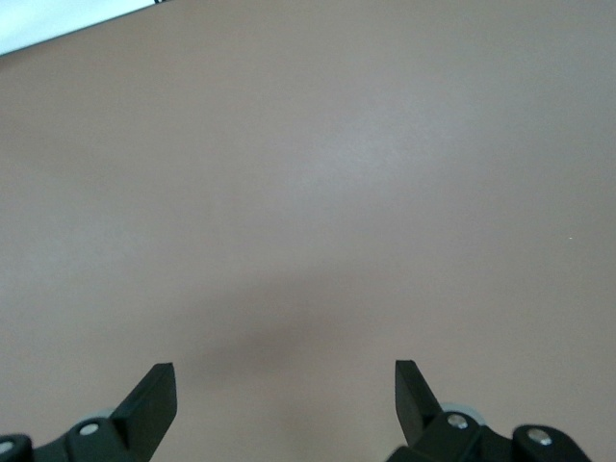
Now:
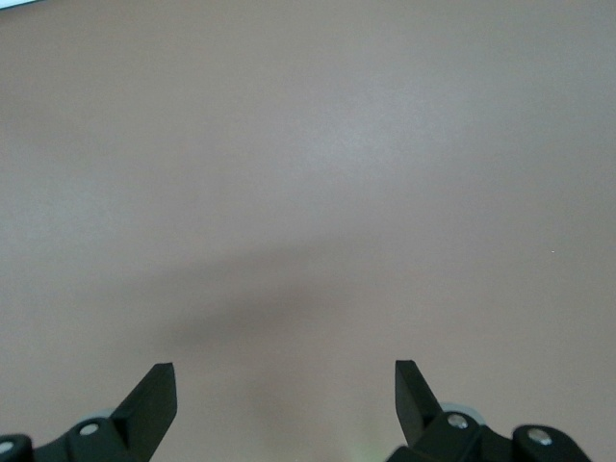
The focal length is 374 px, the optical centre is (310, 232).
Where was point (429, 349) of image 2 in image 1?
[454, 347]
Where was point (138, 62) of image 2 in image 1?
[147, 85]
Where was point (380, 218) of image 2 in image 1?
[392, 218]
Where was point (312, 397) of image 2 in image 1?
[338, 404]
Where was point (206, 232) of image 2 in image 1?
[221, 244]
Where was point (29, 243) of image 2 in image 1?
[51, 267]
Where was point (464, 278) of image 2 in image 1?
[482, 272]
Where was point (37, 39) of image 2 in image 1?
[53, 74]
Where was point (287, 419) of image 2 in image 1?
[314, 429]
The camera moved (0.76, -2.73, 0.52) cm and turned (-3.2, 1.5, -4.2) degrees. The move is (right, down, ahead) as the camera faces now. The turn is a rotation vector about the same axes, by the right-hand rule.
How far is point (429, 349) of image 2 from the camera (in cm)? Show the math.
In image 1: (454, 347)
Lens distortion: small
Corrected for the turn = (454, 347) rotated by (3.2, -1.5, 4.2) degrees = (433, 333)
Shift in y = 333 − 349 = -16 px
Pixels from centre = 333 − 232 = 101 px
Depth = (focal length × move down − pixels from centre × move ahead) / shift = (374 × (-2.73) − 101 × 0.52) / (-16) = (-1021.02 − 52.52) / (-16) = -1073.54 / (-16) = 67.1 cm
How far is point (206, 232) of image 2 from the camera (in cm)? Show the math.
In image 1: (221, 244)
Lens distortion: small
Corrected for the turn = (221, 244) rotated by (3.2, -1.5, 4.2) degrees = (211, 216)
Shift in y = 216 − 232 = -16 px
Pixels from centre = 216 − 232 = -16 px
Depth = (focal length × move down − pixels from centre × move ahead) / shift = (374 × (-2.73) − (-16) × 0.52) / (-16) = (-1021.02 − (-8.32)) / (-16) = -1012.7 / (-16) = 63.3 cm
